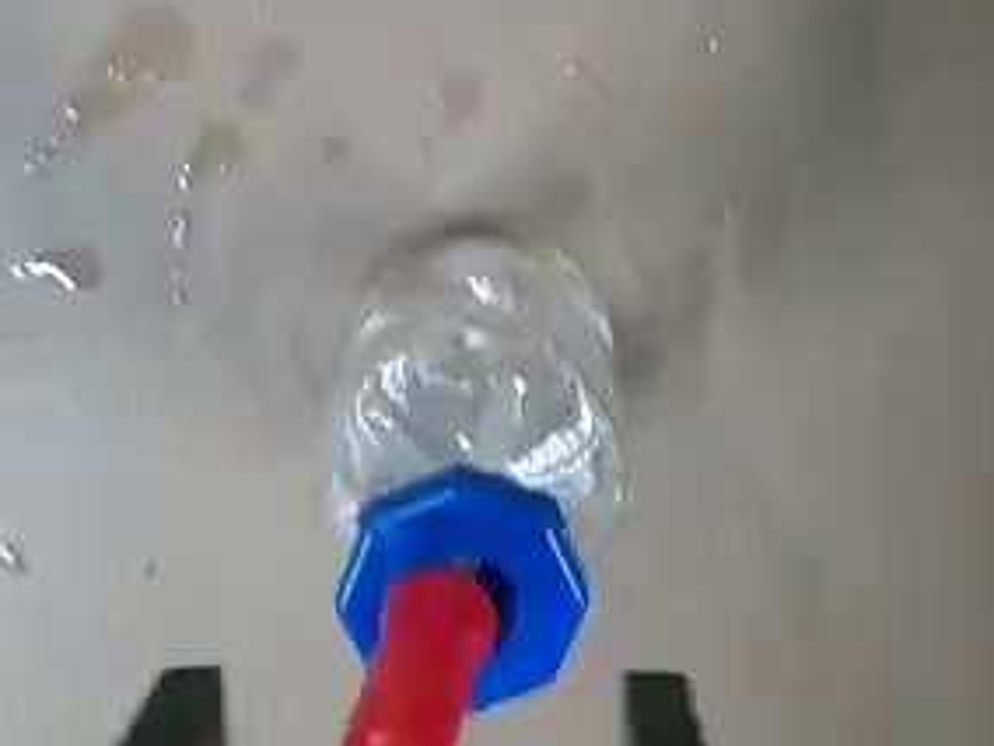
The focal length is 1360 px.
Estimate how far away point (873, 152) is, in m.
0.281
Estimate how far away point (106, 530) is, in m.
0.309
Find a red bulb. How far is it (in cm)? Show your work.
Position in the image: (404, 695)
Endpoints: (365, 672), (471, 708)
Apparent span = √((471 − 365)² + (708 − 672)²) = 112 px
Real span ≈ 1.4 cm
Depth = focal length × real span ÷ apparent span = 1360 × 1.4 ÷ 112 = 17.0 cm
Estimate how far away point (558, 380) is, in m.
0.236
